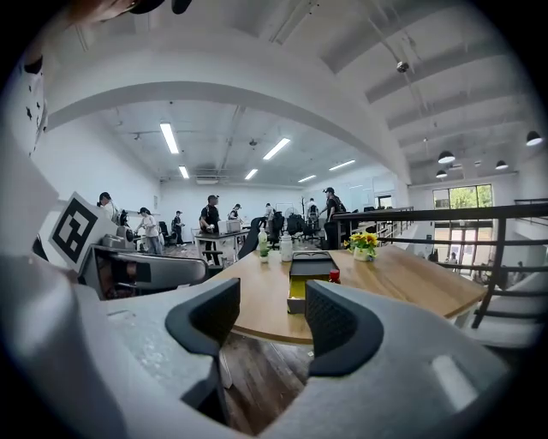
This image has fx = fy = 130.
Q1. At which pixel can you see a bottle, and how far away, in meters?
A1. column 334, row 277, 0.4m

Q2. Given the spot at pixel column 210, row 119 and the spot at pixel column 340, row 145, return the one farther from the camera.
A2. spot at pixel column 340, row 145

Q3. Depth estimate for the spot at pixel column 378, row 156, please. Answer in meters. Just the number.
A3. 2.1

